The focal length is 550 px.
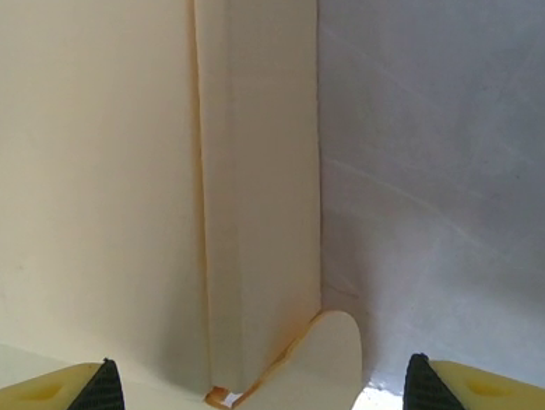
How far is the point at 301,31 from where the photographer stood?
0.354 feet

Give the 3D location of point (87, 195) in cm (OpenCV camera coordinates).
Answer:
(-3.5, -0.2, 10.2)

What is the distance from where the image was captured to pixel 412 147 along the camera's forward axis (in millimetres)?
113

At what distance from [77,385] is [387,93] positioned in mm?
79

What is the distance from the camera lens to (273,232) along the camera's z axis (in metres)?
0.10

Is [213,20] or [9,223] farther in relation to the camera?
[9,223]

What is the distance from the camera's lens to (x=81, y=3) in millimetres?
94

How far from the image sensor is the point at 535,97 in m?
0.10

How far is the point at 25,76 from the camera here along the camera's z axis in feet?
0.34

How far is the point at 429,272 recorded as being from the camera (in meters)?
0.12

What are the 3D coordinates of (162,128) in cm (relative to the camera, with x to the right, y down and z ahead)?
(-1.8, -1.3, 9.0)

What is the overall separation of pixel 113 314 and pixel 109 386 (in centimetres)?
1.9

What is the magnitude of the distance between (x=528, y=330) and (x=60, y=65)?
10.3 cm

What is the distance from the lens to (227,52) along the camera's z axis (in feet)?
0.28

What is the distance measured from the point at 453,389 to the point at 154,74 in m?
0.07

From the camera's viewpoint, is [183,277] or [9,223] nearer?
[183,277]
